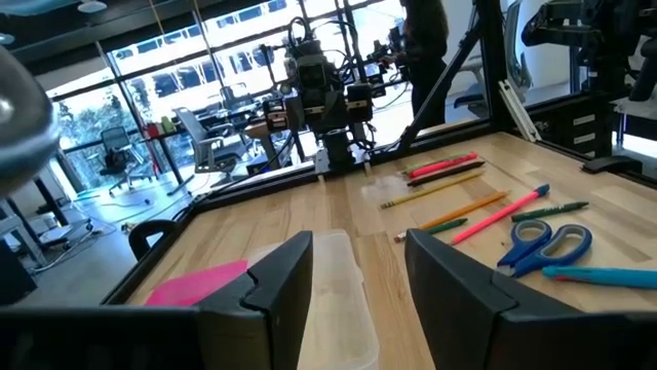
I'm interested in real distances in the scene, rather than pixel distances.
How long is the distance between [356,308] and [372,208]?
0.772ft

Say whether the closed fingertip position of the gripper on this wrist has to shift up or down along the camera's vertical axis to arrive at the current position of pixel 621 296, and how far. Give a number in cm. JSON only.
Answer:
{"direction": "down", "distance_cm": 7.1}

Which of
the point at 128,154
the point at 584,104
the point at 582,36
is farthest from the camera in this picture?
the point at 128,154

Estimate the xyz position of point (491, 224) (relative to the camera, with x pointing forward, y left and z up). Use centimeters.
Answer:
(41.9, -20.3, -4.6)

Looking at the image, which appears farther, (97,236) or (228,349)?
(97,236)

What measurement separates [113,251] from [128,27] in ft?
8.298

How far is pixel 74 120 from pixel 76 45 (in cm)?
89.1

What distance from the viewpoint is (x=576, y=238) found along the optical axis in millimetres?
349

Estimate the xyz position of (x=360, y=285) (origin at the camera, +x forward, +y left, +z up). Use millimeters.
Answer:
(357, -32, -104)

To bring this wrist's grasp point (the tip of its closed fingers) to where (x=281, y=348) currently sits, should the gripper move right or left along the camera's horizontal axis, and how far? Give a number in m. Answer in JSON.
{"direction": "left", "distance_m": 0.020}

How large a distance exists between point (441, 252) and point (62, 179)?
5.397m

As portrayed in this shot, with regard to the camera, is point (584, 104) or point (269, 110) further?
point (584, 104)

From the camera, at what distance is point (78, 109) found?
4.064m

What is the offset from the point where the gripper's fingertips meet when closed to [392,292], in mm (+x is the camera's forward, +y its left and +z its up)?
(247, -56, -92)

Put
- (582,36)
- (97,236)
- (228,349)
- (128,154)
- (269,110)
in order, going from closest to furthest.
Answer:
(228,349) < (269,110) < (582,36) < (97,236) < (128,154)

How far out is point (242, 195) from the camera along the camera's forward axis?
0.780m

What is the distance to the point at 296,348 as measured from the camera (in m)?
0.082

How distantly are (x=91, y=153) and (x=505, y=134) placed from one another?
493.3 cm

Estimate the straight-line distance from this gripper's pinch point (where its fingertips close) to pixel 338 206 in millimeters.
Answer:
492

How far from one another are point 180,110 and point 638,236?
368.8 cm

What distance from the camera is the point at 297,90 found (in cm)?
56.8

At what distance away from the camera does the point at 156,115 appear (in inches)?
160.50

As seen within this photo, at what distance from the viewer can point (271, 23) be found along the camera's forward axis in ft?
12.213

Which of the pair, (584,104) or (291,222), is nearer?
(291,222)

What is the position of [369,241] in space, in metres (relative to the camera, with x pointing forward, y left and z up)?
(0.463, -0.053, -0.073)

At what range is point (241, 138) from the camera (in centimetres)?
352.7

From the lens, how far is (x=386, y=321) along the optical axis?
0.322 m
